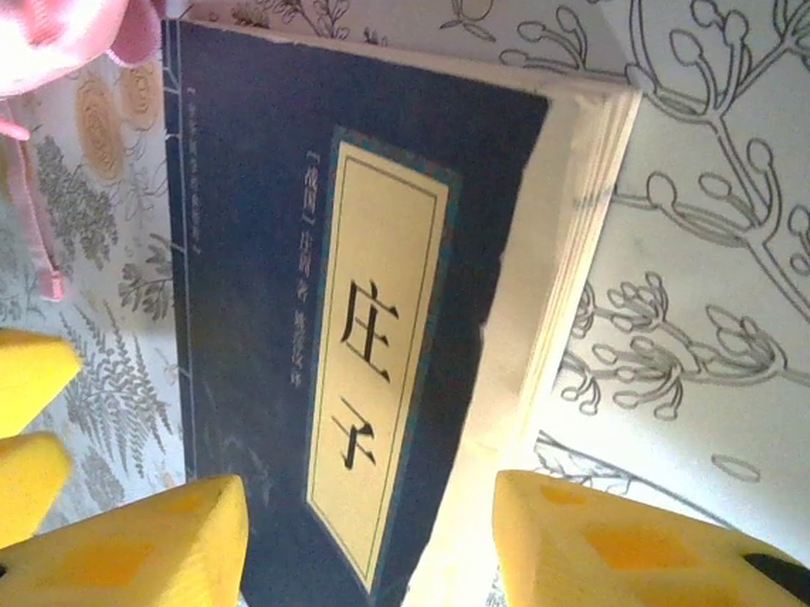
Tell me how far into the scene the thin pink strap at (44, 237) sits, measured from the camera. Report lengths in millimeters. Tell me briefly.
It's roughly 300 millimetres from the lens.
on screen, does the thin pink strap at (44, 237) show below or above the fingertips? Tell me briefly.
The thin pink strap at (44, 237) appears above the fingertips in the photo.
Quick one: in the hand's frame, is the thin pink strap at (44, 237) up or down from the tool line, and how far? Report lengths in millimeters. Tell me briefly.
It's 30 millimetres down.
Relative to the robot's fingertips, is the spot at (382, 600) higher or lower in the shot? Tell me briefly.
The spot at (382, 600) is lower in the shot.
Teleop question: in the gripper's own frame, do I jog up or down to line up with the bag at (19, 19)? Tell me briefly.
It's up in the gripper's frame.
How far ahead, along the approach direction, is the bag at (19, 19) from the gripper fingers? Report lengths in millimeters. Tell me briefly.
61 millimetres from the fingertips.
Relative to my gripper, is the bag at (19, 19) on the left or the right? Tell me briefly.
That's left.
